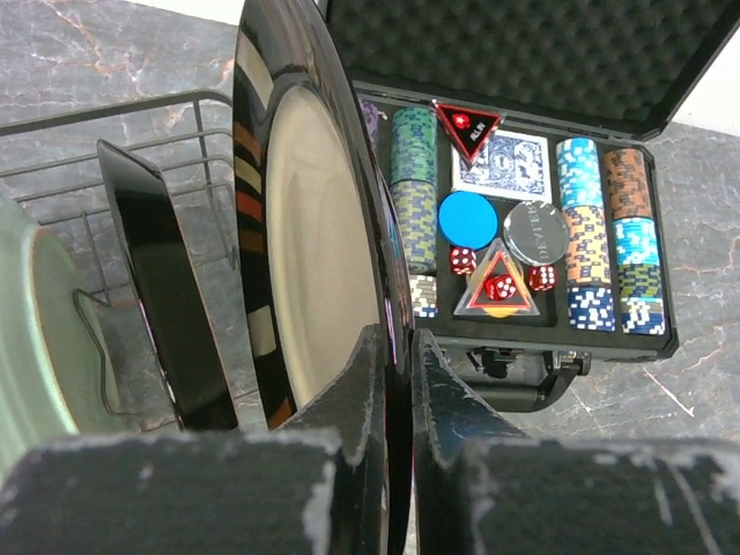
> Give the pixel coordinates of a dark plate.
[163, 301]
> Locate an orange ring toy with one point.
Not found
